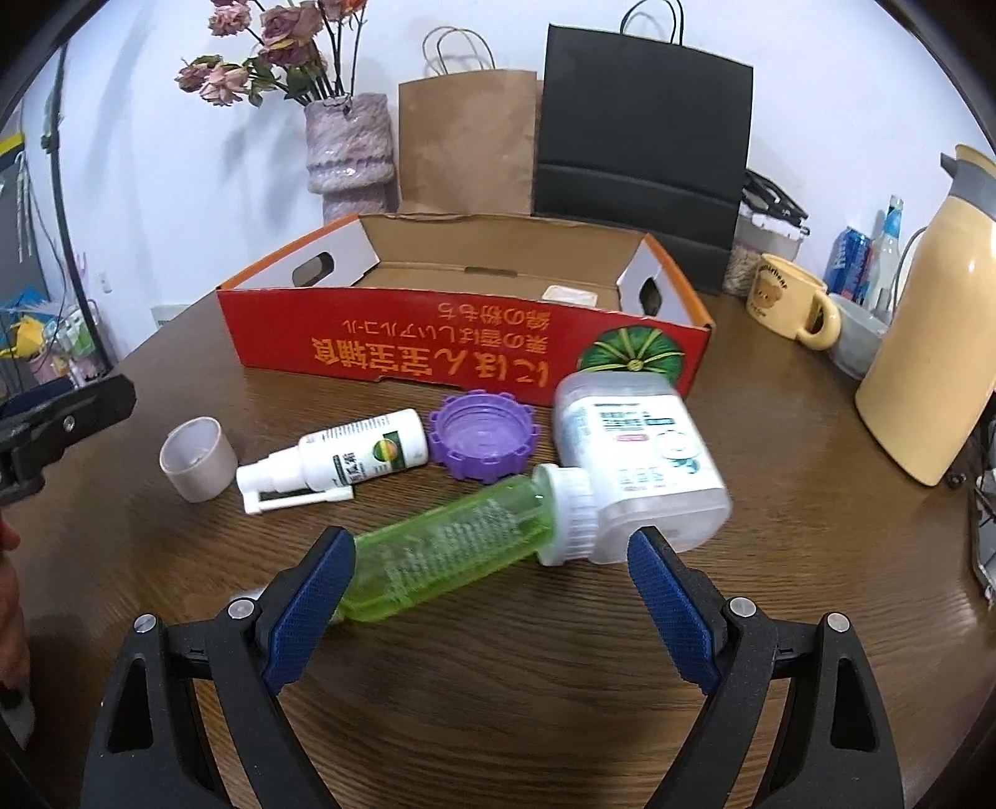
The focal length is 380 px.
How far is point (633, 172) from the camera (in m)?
0.354
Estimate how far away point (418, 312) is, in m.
0.198
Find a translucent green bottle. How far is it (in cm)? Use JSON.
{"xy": [451, 546], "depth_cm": 12.7}
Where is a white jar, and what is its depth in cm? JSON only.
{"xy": [620, 425], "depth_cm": 15.6}
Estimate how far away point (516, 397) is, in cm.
22.7
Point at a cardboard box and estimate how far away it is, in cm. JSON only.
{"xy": [496, 304], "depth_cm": 18.7}
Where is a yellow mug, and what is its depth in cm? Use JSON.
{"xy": [786, 299], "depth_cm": 32.1}
